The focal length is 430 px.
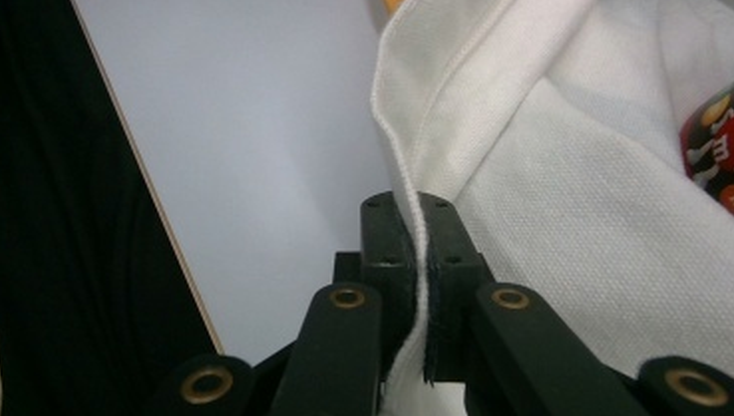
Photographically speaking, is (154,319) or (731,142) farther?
(154,319)

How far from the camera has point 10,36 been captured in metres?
0.24

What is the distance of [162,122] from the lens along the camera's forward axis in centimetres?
14.1

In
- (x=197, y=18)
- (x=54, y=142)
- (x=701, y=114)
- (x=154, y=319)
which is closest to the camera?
(x=701, y=114)

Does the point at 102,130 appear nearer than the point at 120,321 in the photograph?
No

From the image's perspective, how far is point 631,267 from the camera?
0.291 ft

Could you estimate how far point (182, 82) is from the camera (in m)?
0.15

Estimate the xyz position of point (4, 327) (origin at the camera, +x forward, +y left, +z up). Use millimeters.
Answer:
(191, 160, -53)

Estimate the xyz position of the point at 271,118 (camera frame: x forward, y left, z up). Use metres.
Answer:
(0.142, 0.031, 0.030)

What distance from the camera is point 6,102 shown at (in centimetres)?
22.8

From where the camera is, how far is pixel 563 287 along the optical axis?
92 millimetres

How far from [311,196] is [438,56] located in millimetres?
55

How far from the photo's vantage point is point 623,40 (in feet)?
0.40

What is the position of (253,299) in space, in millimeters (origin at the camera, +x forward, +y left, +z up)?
(123, 32, -26)

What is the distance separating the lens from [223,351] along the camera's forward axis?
11.9 centimetres

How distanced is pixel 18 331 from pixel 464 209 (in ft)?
0.67

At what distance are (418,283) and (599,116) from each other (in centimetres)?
6.9

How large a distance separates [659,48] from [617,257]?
75mm

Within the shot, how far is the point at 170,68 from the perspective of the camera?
148 millimetres

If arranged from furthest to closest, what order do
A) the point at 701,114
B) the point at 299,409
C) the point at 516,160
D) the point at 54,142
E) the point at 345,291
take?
the point at 54,142
the point at 701,114
the point at 516,160
the point at 345,291
the point at 299,409

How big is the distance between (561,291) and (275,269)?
0.249ft

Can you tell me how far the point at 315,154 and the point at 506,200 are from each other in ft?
0.20

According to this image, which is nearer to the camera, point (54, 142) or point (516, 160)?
point (516, 160)
